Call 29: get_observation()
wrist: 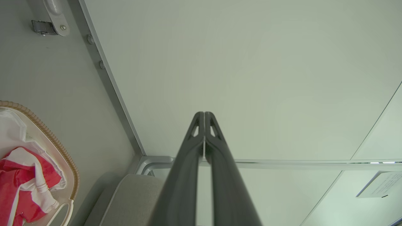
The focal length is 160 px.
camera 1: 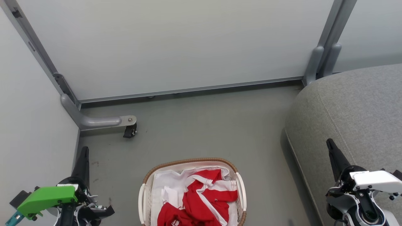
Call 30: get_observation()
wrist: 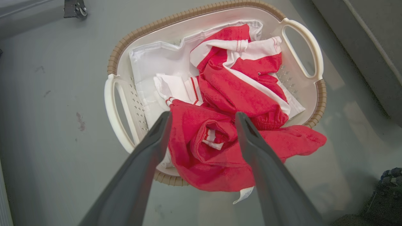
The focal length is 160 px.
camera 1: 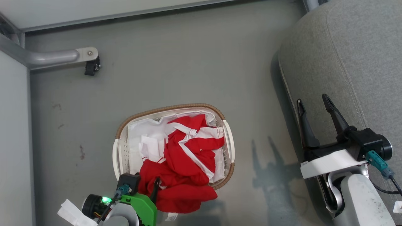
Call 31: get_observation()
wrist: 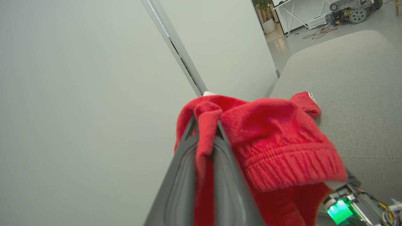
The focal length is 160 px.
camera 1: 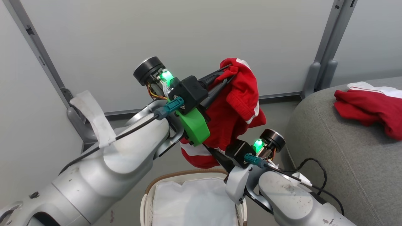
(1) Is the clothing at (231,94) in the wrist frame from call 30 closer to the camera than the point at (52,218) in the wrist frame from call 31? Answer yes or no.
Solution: yes
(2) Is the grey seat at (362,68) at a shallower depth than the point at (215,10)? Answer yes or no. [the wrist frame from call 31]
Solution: yes
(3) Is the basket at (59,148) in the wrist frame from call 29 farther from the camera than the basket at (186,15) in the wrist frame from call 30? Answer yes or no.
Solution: yes
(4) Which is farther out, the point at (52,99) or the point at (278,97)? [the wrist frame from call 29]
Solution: the point at (278,97)
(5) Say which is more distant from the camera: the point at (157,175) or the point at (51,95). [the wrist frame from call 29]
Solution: the point at (157,175)
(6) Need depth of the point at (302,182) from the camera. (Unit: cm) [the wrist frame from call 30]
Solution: 35.5 cm
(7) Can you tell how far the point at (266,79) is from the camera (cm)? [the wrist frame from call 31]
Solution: 131.0 cm
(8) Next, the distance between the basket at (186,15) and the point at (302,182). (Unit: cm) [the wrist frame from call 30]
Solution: 42.2 cm
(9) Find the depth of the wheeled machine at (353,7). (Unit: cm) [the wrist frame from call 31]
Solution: 220.3 cm
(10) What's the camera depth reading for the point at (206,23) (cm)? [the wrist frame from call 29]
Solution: 48.8 cm
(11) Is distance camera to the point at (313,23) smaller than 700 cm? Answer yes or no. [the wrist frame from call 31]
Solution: yes
